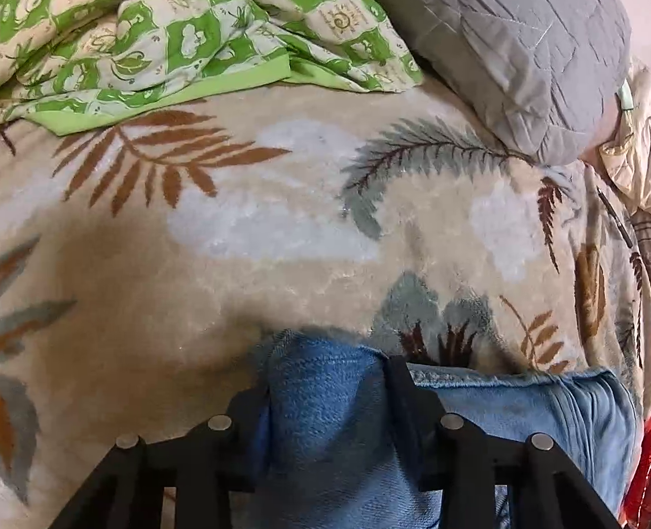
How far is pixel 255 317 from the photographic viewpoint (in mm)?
141

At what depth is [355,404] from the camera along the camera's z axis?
91 mm

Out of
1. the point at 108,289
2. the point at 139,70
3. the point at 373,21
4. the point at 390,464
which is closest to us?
the point at 390,464

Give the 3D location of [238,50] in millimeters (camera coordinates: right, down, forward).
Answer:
(-62, -153, 178)

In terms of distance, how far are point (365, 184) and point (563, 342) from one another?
22.9 centimetres

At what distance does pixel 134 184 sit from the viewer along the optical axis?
140 mm

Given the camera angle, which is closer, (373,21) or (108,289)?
(108,289)

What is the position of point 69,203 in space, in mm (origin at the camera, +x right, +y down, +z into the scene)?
(-136, -35, 123)

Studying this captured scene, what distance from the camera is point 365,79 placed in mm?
225

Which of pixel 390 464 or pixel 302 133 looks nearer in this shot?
pixel 390 464

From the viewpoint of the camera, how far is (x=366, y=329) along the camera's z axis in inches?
6.21

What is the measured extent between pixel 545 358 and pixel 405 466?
0.205 m

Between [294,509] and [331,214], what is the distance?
146 millimetres

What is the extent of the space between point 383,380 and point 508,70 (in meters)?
0.271

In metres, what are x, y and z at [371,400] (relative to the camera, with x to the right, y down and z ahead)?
(0.015, 0.044, 0.093)

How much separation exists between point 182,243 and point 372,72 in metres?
0.212

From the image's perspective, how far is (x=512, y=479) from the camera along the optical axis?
0.056 meters

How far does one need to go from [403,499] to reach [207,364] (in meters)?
0.096

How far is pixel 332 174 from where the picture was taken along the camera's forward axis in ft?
0.617

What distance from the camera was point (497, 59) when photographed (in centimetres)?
19.4

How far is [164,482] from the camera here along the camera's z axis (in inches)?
2.28

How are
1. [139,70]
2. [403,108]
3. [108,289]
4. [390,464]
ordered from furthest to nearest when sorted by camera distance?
[403,108] → [139,70] → [108,289] → [390,464]

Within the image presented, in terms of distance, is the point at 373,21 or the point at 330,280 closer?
the point at 330,280
